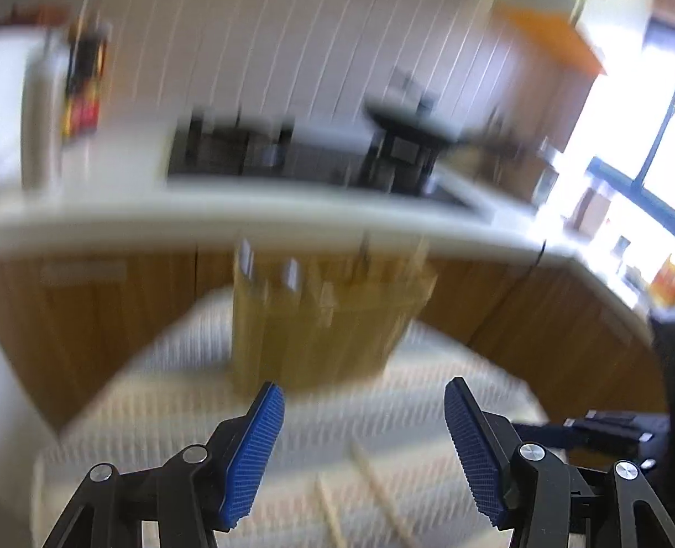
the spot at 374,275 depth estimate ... 14.7 in
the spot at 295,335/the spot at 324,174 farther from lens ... The spot at 324,174
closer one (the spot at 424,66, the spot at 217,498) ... The spot at 217,498
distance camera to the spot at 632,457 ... 4.8 in
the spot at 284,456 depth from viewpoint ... 11.4 in
